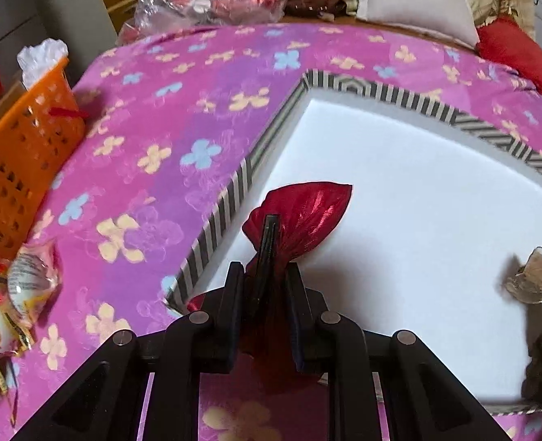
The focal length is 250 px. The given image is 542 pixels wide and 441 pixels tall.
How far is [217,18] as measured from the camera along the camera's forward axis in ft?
1.557

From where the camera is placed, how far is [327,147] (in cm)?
19.7

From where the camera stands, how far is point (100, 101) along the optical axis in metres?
0.302

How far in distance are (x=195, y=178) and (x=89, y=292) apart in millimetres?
131

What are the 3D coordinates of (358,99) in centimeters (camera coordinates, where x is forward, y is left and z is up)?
(20.7, -8.4, 11.3)

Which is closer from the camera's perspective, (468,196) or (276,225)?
(276,225)

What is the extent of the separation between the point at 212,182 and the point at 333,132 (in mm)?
112

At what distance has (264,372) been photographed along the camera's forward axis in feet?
0.369

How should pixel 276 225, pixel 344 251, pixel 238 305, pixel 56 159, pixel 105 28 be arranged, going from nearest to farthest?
pixel 238 305
pixel 276 225
pixel 344 251
pixel 56 159
pixel 105 28

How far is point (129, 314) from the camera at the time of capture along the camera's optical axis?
148 millimetres

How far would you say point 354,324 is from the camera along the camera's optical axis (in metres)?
0.075

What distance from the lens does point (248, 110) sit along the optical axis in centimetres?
24.3

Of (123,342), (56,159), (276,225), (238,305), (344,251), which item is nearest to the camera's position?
(123,342)

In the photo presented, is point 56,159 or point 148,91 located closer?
point 56,159

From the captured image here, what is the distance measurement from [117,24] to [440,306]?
136.9 centimetres

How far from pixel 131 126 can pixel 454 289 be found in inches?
14.09

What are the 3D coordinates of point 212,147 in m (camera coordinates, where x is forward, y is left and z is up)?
(0.220, 0.054, 0.067)

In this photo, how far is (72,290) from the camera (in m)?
0.158

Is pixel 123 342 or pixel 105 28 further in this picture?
pixel 105 28

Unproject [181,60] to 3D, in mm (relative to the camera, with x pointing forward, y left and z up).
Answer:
(345, 151, 270)

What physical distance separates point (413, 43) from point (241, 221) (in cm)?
44.8

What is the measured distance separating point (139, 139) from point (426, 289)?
0.301 metres

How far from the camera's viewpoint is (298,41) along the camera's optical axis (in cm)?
33.6
